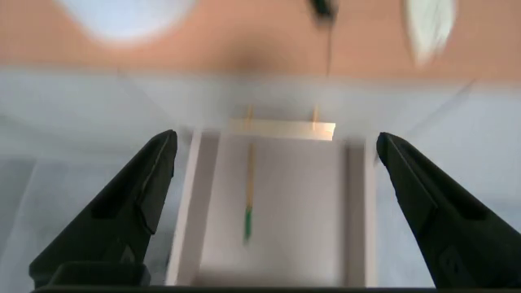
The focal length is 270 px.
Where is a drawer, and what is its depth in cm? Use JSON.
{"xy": [308, 248], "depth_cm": 59.2}
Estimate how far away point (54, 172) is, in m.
1.135
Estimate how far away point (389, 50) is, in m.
0.279
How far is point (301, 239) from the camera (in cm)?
60.0
